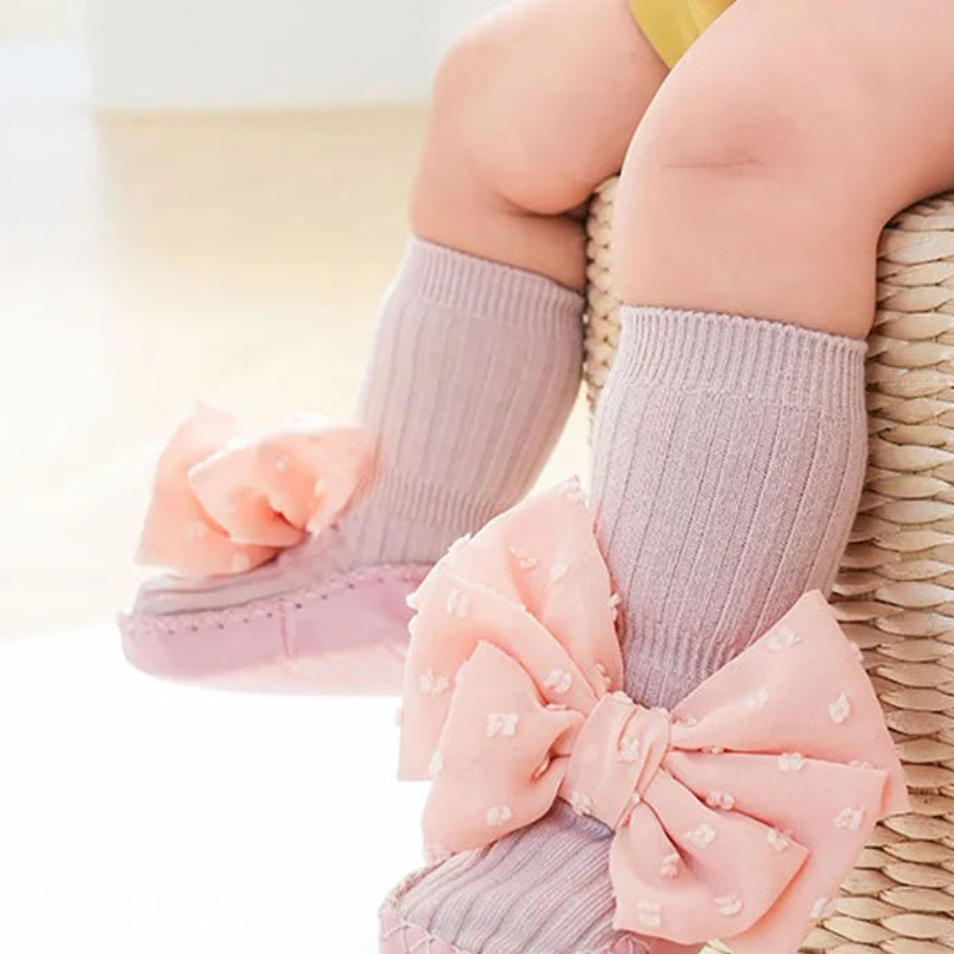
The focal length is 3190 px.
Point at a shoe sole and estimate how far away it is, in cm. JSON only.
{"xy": [287, 637], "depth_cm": 102.4}
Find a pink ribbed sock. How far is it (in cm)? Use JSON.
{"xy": [682, 572], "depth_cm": 84.2}
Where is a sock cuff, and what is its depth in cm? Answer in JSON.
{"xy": [744, 359], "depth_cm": 83.7}
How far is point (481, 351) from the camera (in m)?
1.00
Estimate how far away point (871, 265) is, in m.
0.84
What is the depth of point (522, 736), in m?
0.83
